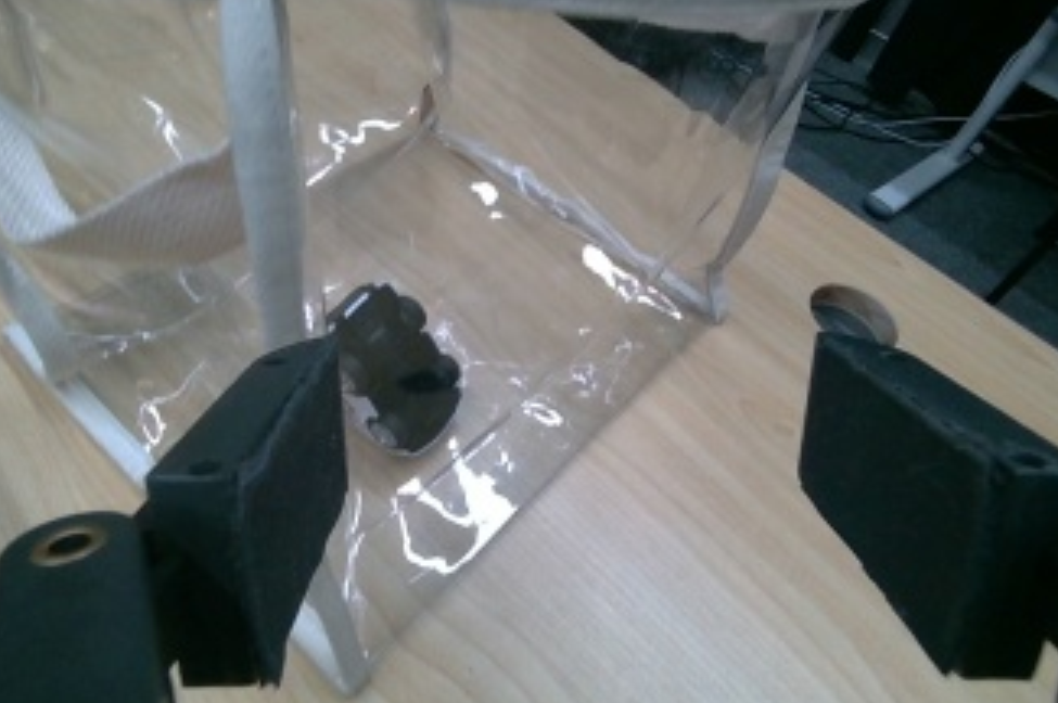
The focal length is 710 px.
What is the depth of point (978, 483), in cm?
6.7
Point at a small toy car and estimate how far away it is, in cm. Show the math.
Position in the image: (402, 375)
Opposite edges: (347, 298), (436, 438)
Apparent size = √((436 − 347)² + (438 − 298)²) = 166 px
Physical size ≈ 6.6 cm
Depth = focal length × physical size ÷ apparent size = 710 × 6.6 ÷ 166 = 28.2 cm
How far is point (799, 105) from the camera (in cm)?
27.3
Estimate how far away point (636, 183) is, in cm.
41.8
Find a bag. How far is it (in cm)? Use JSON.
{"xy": [161, 109], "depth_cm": 39.1}
